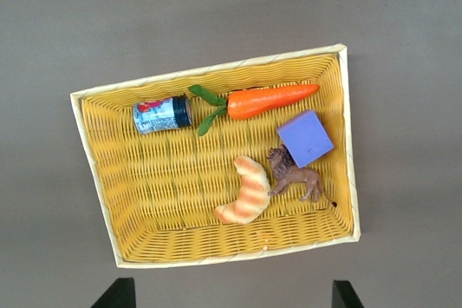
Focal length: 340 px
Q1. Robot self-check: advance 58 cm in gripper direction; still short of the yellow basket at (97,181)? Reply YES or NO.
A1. NO

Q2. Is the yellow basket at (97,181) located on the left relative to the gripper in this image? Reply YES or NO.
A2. YES

